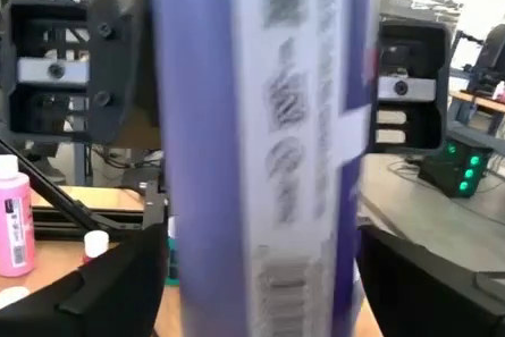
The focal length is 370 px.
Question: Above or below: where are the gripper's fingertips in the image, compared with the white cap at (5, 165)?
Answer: below

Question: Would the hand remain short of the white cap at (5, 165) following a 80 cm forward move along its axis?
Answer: no

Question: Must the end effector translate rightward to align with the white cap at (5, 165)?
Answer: no

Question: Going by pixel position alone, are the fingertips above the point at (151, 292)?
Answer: yes

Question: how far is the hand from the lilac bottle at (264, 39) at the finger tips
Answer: 0.062 m

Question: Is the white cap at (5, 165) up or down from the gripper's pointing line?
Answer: down

